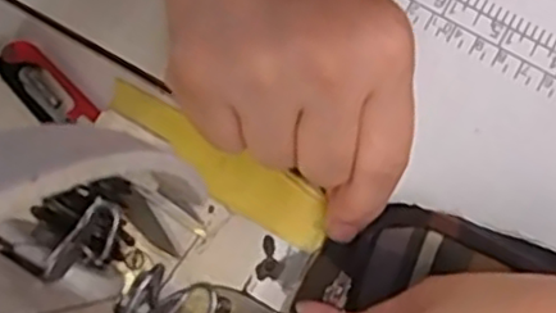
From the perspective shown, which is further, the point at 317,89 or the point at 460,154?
the point at 460,154

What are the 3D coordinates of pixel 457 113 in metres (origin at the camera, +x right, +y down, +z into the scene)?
(0.072, -0.017, 0.301)

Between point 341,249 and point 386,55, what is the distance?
0.296 feet

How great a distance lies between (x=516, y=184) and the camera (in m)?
0.297

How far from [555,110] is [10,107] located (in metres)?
0.218

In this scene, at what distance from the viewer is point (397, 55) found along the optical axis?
9.33 inches

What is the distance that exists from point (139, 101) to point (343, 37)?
112 millimetres

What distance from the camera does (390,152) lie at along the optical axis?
25.6 centimetres

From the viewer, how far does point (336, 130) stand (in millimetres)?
250

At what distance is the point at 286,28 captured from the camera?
0.234 meters

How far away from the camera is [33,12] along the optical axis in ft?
1.063

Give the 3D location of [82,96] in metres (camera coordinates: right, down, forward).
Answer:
(-0.078, -0.024, 0.314)

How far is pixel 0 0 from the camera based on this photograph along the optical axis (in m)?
0.326

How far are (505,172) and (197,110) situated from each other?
0.126 meters

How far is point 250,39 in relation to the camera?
0.235m

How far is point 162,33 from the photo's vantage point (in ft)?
1.044

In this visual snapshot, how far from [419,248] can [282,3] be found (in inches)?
4.00

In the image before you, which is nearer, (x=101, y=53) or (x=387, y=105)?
(x=387, y=105)

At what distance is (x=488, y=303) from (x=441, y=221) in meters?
0.051

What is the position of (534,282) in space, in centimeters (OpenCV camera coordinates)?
(7.7, 3.8, 22.8)

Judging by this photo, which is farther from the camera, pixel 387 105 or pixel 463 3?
pixel 463 3
